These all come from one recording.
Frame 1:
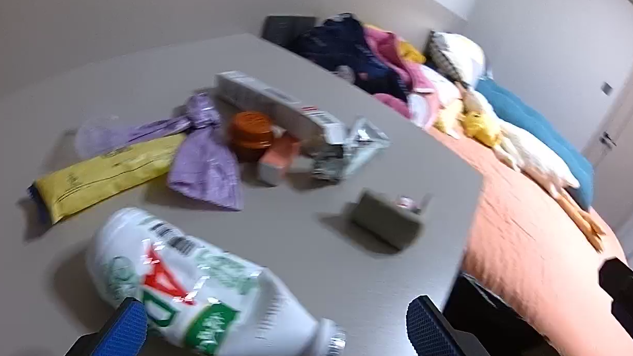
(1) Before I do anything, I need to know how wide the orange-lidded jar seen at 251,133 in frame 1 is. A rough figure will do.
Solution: 4 centimeters
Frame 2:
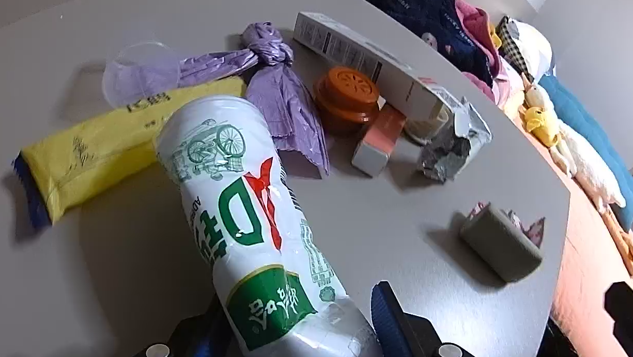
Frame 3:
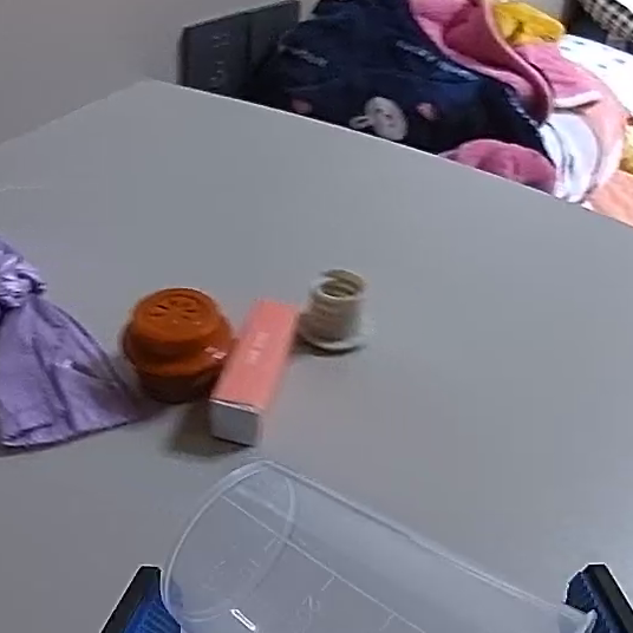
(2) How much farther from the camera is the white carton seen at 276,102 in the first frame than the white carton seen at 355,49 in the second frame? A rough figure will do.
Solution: 7 centimeters
